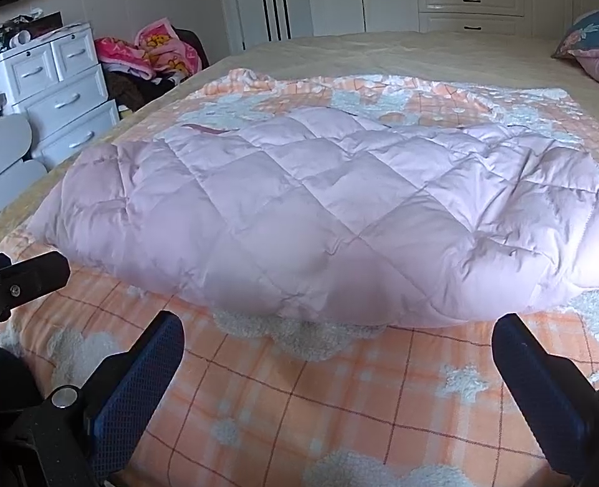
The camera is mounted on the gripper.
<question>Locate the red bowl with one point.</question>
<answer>No red bowl visible.</answer>
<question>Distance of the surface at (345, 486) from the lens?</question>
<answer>~21.5 centimetres.</answer>
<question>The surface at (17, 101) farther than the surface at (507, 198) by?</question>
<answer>~86.9 centimetres.</answer>
